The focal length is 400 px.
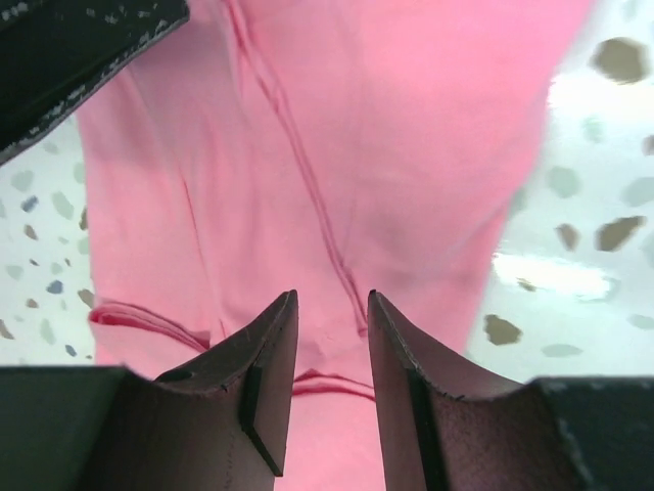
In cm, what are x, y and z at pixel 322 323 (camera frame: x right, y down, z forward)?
(-0.7, 3.8, 21.2)

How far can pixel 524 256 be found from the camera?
189 millimetres

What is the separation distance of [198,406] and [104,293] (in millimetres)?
251

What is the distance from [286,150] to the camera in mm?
189

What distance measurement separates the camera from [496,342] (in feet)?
0.675

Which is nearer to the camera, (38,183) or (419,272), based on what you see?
(419,272)

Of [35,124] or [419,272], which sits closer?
[35,124]

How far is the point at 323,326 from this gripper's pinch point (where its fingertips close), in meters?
0.067

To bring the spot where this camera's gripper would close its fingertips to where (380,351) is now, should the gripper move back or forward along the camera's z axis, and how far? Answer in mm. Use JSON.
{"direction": "back", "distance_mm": 42}

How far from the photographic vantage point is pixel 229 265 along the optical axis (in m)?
0.213

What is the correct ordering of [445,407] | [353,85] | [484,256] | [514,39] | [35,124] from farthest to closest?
[484,256], [353,85], [514,39], [35,124], [445,407]

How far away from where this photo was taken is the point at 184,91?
19.5 centimetres

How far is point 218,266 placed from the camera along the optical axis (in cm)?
21.6

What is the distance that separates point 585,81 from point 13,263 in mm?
354

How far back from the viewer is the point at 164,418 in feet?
0.139

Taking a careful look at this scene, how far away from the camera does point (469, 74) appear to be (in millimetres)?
151

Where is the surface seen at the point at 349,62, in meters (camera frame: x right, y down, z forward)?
(0.006, -0.078, 0.165)

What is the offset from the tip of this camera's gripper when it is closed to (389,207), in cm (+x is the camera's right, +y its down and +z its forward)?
(2.6, -3.8, 2.9)

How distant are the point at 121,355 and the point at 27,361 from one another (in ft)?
0.350

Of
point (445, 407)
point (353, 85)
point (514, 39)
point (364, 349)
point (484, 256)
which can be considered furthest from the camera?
point (364, 349)

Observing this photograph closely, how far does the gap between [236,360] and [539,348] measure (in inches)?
6.79

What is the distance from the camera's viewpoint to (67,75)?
11.8 cm

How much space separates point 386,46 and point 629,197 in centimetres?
12.2

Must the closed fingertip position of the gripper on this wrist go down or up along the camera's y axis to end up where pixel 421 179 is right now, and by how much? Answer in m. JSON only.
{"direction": "up", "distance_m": 0.048}

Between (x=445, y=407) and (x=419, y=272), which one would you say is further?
(x=419, y=272)

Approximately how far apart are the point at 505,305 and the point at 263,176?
5.32 inches

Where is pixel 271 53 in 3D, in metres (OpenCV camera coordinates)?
(-0.028, -0.088, 0.178)
